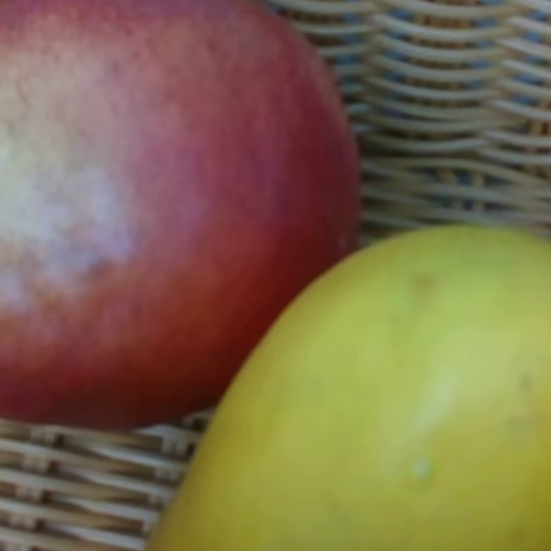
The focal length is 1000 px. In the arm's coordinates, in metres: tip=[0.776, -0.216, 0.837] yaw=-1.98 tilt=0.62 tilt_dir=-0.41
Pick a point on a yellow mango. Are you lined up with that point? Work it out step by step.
Yellow mango: at (417, 430)
Spot straight below the gripper: (294, 468)
Error right in the picture ≈ 0.011 m
Error up in the picture ≈ 0.005 m
Picture right, in the arm's axes = (cos(yaw), sin(yaw)) = (cos(-1.98), sin(-1.98)) = (-0.398, -0.917)
Picture up, in the arm's axes = (-sin(yaw), cos(yaw)) = (0.917, -0.398)
Move = error right × picture right + error up × picture up = 0.011 × (-0.398, -0.917) + 0.005 × (0.917, -0.398) = (0.000, -0.012) m
Target = tip + move = (0.776, -0.216) + (0.000, -0.012) = (0.776, -0.228) m
Length of the move = √(0.000² + (-0.012)²) = 0.012 m
Lined up (within 0.02 m)? 0.012 < 0.02, so yes
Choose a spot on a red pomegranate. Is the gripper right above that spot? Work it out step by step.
Red pomegranate: at (97, 184)
Spot straight below the gripper: (294, 468)
Error right in the picture ≈ -0.026 m
Error up in the picture ≈ 0.037 m
Picture right, in the arm's axes = (cos(yaw), sin(yaw)) = (cos(-1.98), sin(-1.98)) = (-0.398, -0.917)
Picture up, in the arm's axes = (-sin(yaw), cos(yaw)) = (0.917, -0.398)
Move = error right × picture right + error up × picture up = -0.026 × (-0.398, -0.917) + 0.037 × (0.917, -0.398) = (0.044, 0.009) m
Target = tip + move = (0.776, -0.216) + (0.044, 0.009) = (0.820, -0.207) m
Length of the move = √(0.044² + 0.009²) = 0.045 m
Lined up (within 0.02 m)? 0.045 ≥ 0.02, so no
